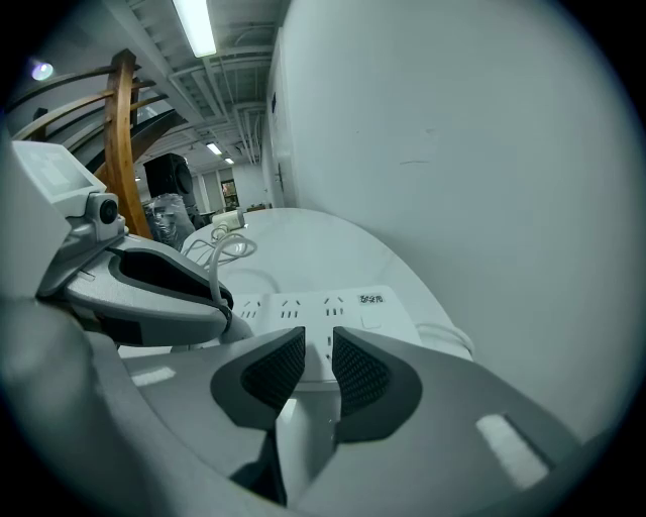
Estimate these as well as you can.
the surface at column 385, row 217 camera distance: 0.322 metres
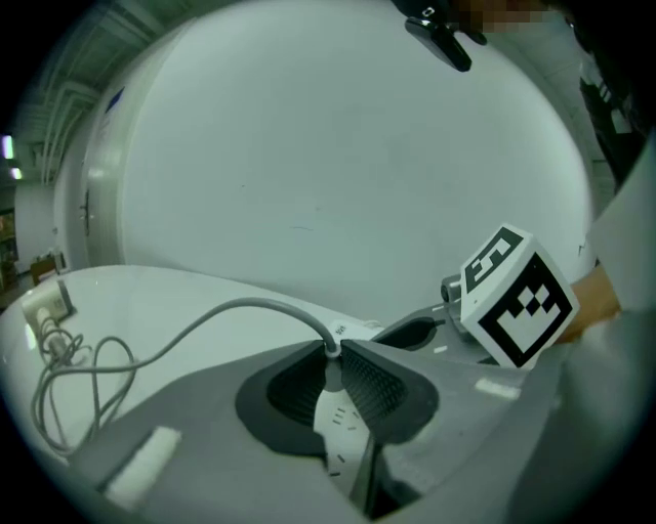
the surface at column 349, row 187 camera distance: 0.332 metres
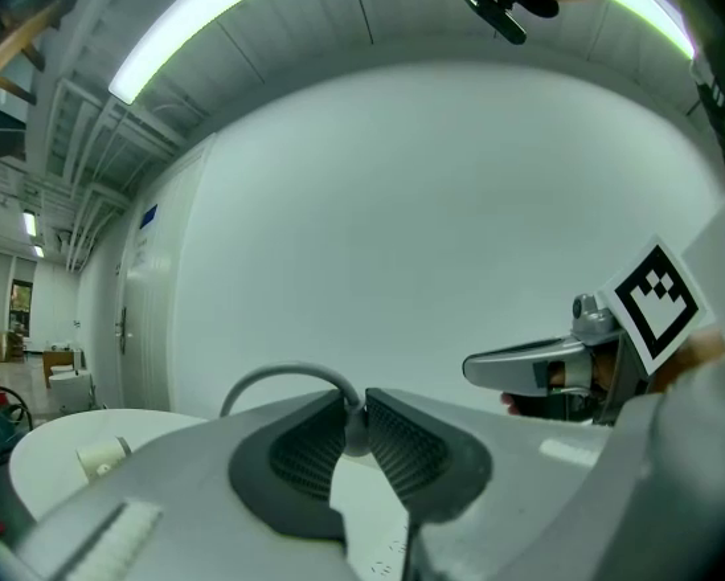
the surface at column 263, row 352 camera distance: 0.496 metres
